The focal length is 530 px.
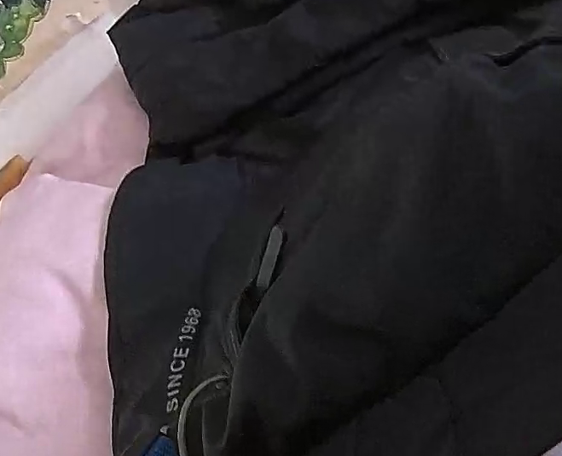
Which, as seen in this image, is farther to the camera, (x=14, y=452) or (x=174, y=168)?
(x=174, y=168)

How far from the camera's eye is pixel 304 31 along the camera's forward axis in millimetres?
364

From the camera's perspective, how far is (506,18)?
320 mm

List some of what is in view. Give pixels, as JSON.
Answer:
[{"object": "black padded jacket", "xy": [436, 222]}]

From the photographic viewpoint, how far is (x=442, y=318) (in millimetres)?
99

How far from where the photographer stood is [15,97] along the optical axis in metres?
0.705

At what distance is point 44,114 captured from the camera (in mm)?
731

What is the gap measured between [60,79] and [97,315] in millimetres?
543

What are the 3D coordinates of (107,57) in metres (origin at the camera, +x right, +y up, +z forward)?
(-0.257, 0.245, 0.702)

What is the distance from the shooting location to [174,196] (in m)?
0.333

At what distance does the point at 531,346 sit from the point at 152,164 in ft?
1.104

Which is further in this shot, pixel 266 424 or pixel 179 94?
pixel 179 94

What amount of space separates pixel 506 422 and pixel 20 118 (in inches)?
31.83

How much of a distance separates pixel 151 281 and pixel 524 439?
0.223 m

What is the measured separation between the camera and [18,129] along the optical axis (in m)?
0.735

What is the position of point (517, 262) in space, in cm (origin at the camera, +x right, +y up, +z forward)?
(4.5, -0.6, 9.2)

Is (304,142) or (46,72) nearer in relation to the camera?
(304,142)

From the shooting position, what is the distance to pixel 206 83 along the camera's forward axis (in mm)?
389
